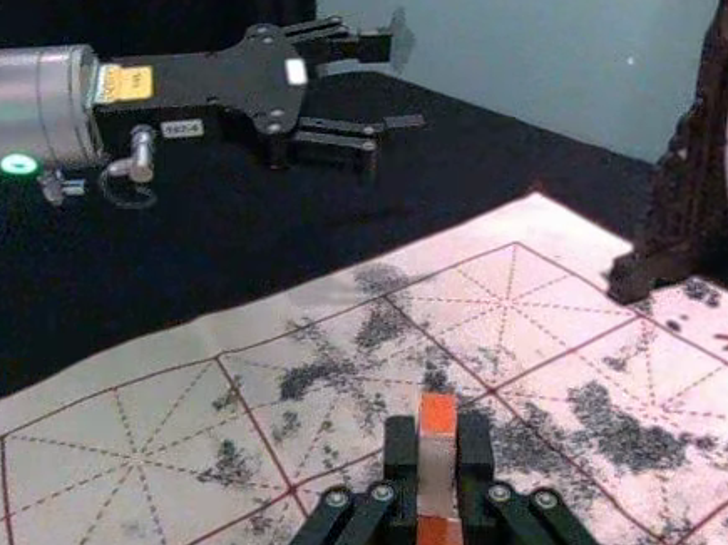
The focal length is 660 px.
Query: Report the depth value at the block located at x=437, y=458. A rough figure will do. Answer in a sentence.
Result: It's roughly 15 cm from the lens.
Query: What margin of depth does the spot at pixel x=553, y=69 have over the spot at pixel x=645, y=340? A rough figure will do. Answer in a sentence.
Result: That's about 24 cm.
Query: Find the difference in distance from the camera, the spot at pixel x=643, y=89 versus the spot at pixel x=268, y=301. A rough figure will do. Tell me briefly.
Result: About 9 cm further away.
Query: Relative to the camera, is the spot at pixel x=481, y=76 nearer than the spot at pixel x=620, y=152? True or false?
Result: False.
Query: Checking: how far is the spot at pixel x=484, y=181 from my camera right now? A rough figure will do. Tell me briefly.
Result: 50 cm or so.
